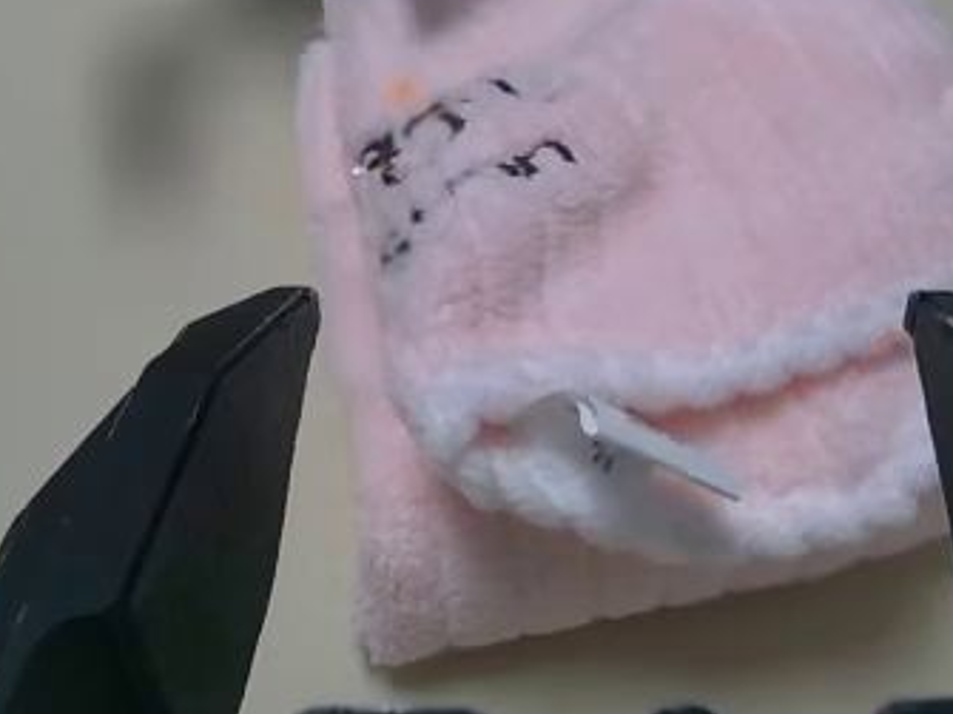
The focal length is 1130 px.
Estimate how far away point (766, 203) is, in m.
0.20
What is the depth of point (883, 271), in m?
0.19
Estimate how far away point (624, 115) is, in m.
0.21
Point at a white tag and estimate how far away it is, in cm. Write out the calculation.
Location: (593, 428)
Edge pixels: (537, 404), (734, 499)
Span in the image = √((734 - 537)² + (499 - 404)²) = 219 px
Real span ≈ 3.5 cm
Depth = focal length · real span / span in the image = 1130 · 3.5 / 219 = 18.1 cm
